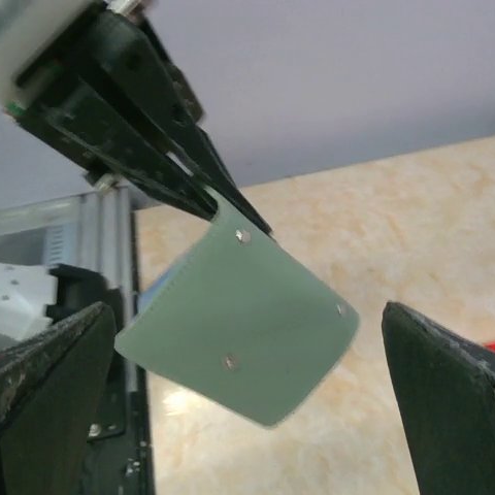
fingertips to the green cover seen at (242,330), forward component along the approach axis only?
~1.2 in
